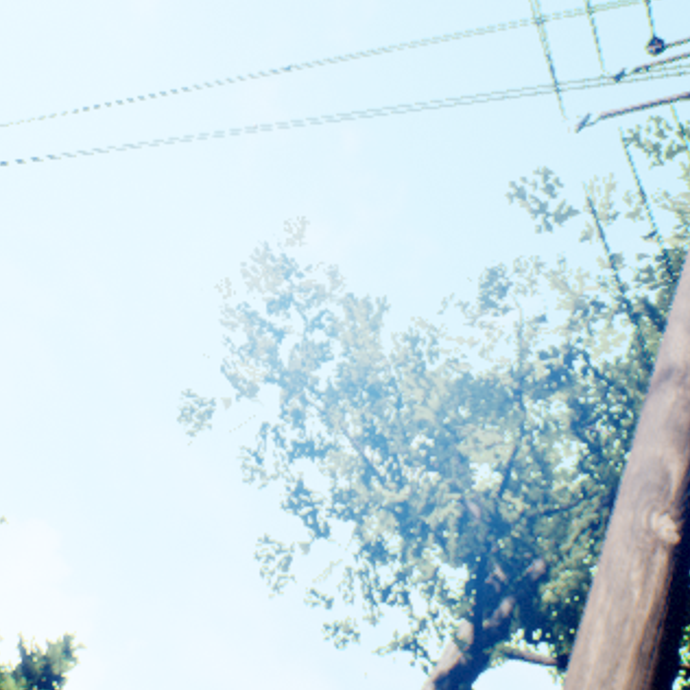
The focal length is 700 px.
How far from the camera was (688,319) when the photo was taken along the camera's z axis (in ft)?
9.78

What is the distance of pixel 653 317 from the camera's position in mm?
10065

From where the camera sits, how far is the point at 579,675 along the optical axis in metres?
1.83

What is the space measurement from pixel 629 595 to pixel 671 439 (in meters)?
0.64

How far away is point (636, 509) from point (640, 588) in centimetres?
27

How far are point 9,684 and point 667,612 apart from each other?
236ft

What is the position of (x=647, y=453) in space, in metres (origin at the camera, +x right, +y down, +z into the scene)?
(0.90, 0.30, 2.40)

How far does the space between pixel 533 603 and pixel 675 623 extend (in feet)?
33.1

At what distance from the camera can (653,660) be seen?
73.0 inches

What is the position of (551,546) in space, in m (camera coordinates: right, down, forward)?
(3.05, 2.98, 12.12)

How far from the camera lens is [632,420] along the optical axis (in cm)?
1007

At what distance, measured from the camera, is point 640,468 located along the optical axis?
2351 millimetres

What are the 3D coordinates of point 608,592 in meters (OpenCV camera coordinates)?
(0.63, 0.60, 2.00)

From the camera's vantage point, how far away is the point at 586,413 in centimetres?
1583

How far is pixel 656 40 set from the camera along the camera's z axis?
810cm

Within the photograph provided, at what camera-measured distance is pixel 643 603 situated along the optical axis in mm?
1951
